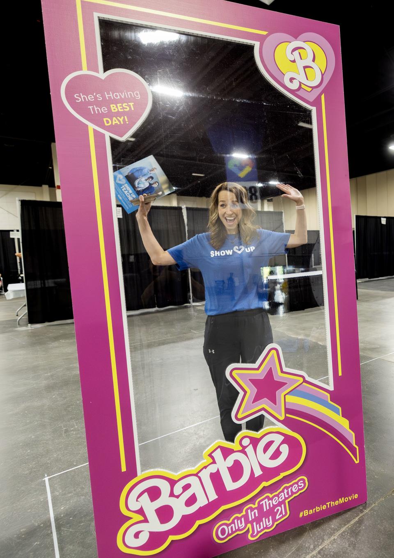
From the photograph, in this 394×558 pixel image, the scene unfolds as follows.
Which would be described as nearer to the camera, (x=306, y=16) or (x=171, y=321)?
(x=171, y=321)

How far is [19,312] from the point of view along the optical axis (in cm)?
704

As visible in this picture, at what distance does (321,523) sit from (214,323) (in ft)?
3.08

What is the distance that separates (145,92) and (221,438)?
3.79ft

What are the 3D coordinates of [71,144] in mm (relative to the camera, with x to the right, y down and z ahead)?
(-341, -365, 817)

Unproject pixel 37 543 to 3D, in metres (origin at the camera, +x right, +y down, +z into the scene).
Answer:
(-0.64, 1.07, 1.22)

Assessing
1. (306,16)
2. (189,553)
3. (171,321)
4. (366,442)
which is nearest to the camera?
(189,553)

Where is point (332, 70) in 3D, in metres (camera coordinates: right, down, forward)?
(0.49, -0.75, 1.08)

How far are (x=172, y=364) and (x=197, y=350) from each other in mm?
220

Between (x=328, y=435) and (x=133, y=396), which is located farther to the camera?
(x=328, y=435)

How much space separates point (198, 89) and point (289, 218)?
51 centimetres

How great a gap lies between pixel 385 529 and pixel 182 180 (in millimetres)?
1505

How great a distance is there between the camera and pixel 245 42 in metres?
0.97

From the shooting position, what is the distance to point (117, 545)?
0.94 metres

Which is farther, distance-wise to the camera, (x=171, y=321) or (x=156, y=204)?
(x=171, y=321)

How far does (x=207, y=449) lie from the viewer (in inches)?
40.0

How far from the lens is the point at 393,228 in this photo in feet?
36.4

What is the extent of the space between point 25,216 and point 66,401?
13.6 feet

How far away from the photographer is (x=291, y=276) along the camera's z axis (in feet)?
3.57

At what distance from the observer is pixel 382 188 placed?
37.2 ft

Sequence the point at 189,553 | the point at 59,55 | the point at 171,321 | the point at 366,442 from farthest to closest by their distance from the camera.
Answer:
the point at 171,321
the point at 366,442
the point at 189,553
the point at 59,55

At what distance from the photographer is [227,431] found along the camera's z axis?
1.08 meters

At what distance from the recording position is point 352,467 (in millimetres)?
1220
